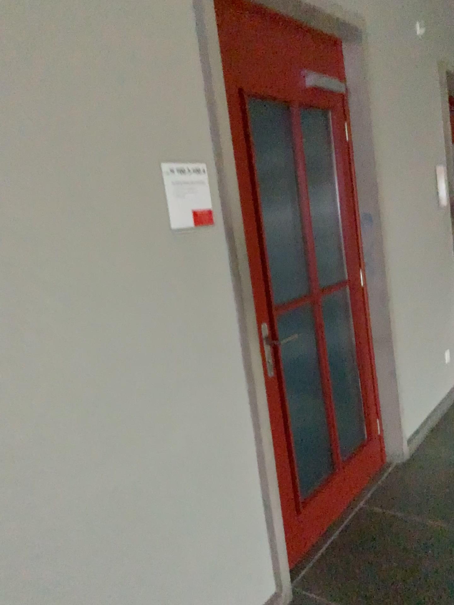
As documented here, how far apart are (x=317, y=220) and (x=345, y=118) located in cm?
64

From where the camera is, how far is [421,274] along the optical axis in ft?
10.9

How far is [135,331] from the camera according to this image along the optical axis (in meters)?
1.47

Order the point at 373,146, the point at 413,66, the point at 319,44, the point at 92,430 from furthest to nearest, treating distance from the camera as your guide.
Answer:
the point at 413,66 → the point at 373,146 → the point at 319,44 → the point at 92,430

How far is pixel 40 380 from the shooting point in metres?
1.23

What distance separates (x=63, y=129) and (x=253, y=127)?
0.94m

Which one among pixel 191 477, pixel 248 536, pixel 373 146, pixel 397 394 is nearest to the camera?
pixel 191 477

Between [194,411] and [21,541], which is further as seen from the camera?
[194,411]

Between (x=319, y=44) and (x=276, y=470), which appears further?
(x=319, y=44)

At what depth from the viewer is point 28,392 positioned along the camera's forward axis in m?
1.21

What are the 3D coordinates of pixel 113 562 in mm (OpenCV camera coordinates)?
(-308, 731, 1386)

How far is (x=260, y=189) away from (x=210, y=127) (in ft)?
1.26

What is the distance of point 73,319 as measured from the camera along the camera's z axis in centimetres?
131

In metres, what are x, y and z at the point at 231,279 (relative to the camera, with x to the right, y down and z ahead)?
(0.02, -0.06, 1.81)

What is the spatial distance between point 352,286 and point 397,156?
993 millimetres

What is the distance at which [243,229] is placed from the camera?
189 centimetres

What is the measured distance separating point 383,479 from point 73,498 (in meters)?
2.00

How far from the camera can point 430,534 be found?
2254 millimetres

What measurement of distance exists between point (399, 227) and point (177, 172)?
2.03 meters

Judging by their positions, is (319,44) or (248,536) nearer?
(248,536)

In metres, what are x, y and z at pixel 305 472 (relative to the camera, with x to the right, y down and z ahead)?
(0.38, 0.86, 2.45)

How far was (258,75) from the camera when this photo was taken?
2082 mm

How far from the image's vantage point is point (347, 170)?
2.69 metres
